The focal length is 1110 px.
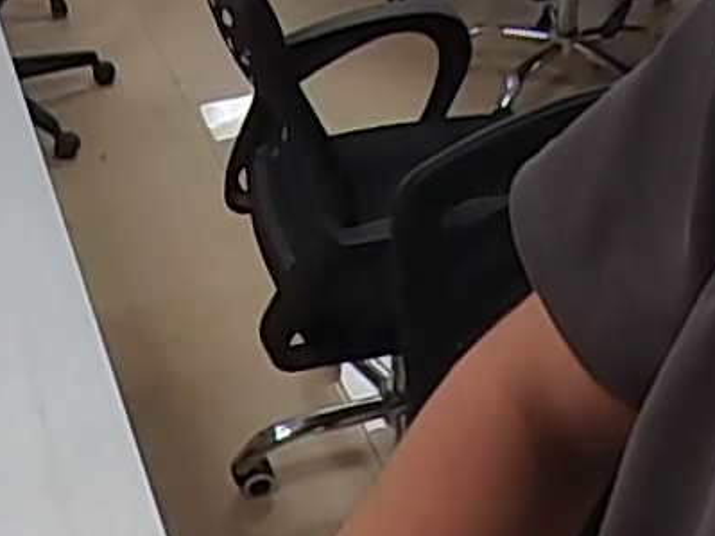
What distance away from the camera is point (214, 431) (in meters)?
1.832

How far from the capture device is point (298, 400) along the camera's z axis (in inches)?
75.60

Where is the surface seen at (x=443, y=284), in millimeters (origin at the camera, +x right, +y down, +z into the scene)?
(70, 12, 949)

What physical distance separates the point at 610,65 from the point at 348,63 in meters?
1.101

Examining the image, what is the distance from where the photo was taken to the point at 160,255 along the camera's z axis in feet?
6.707

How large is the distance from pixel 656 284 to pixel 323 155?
1.218m

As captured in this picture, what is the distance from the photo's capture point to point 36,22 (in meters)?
2.584

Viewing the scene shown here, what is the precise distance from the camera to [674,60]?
35.6cm

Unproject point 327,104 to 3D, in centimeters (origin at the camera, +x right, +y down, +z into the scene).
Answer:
(-4.6, -23.6, 159.5)

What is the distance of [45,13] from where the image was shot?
2.590 metres

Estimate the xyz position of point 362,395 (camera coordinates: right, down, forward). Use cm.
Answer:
(0.5, 20.3, 183.7)

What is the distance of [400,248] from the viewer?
917 millimetres

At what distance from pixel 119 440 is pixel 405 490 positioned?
19.73 inches

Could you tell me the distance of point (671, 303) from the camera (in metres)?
0.358

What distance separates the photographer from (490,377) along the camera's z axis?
0.450 metres

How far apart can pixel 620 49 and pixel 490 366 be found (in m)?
2.194

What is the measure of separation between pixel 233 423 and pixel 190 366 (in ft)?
0.426
